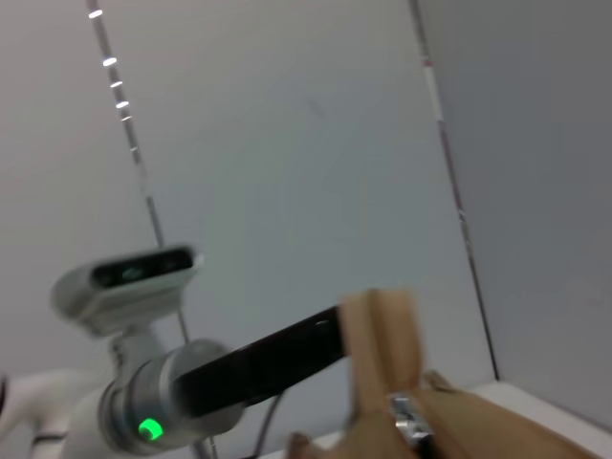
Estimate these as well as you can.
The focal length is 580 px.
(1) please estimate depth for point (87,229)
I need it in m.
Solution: around 0.717 meters
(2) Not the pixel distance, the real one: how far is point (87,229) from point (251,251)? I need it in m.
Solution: around 0.203 meters
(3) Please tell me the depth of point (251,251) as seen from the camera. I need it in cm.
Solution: around 76.8 centimeters
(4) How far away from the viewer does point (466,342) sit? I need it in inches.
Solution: around 33.5 inches
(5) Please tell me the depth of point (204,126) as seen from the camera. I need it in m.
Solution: around 0.744 meters
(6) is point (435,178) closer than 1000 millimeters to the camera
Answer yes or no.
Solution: yes
